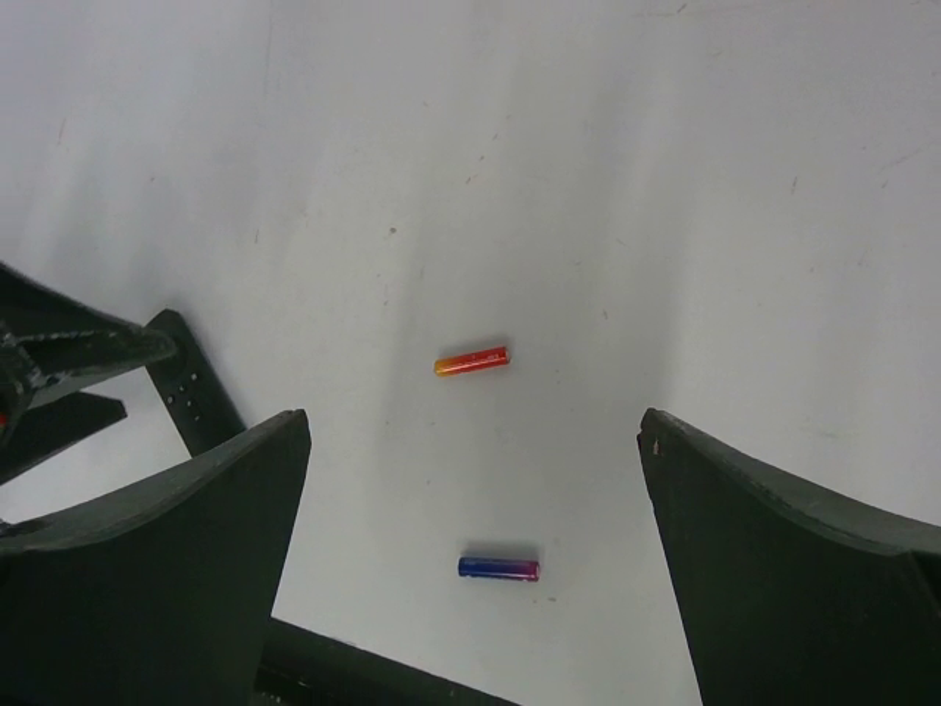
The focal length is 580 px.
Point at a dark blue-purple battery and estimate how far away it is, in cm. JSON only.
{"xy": [475, 567], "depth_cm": 30.8}
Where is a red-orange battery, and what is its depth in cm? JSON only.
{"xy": [485, 359], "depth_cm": 32.3}
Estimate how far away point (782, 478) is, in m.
0.10
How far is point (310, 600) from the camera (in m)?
0.34
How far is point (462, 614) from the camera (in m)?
0.31
